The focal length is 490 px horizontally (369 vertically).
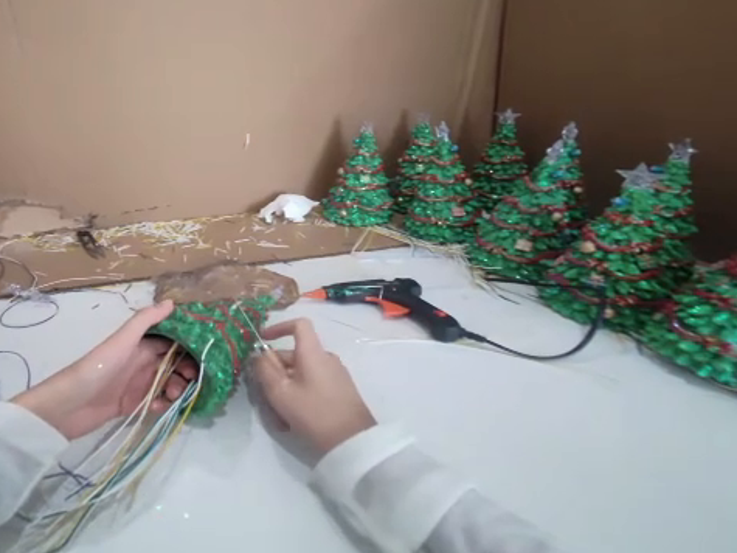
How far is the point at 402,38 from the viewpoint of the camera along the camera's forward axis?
65.2cm

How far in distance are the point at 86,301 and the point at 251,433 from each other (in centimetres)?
25.8

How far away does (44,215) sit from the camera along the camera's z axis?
661mm

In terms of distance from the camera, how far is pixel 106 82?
49.2 centimetres

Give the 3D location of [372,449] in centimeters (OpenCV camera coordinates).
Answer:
(-0.5, 13.3, 35.0)

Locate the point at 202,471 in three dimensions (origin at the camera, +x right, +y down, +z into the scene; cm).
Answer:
(-11.4, 17.3, 35.8)

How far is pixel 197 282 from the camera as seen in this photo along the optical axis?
1.769ft

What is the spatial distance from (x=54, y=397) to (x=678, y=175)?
0.62 m

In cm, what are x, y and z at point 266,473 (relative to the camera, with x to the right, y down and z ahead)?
(-7.3, 17.4, 37.4)

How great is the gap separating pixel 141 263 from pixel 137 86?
301 mm

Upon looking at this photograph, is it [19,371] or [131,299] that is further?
[131,299]

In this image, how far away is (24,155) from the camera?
0.50 m

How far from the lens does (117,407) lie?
34.8 centimetres

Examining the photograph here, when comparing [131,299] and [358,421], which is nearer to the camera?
[358,421]

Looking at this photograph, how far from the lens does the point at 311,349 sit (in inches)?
15.50

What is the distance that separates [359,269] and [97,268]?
31.8 centimetres

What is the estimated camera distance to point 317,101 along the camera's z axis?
663mm

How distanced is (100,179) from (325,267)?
13.41 inches

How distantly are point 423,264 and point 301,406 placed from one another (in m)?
0.34

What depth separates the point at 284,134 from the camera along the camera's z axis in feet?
2.21
